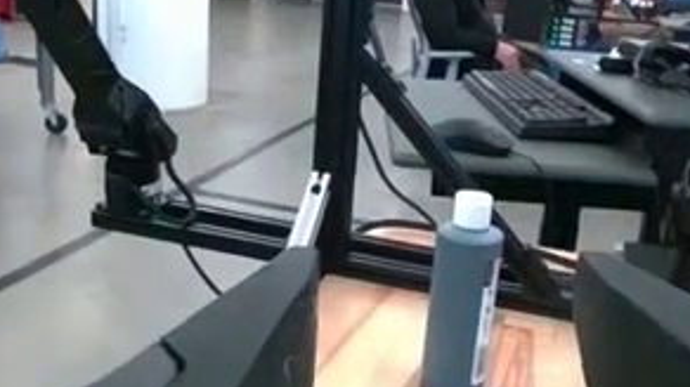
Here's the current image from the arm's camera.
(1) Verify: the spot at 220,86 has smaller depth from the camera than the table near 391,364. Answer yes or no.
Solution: No
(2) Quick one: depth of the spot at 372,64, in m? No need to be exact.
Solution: Approximately 0.72 m
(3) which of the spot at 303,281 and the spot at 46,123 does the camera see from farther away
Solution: The spot at 46,123
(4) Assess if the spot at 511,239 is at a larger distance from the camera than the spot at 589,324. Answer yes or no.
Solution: Yes
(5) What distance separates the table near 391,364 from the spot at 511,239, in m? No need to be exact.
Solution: Approximately 0.18 m
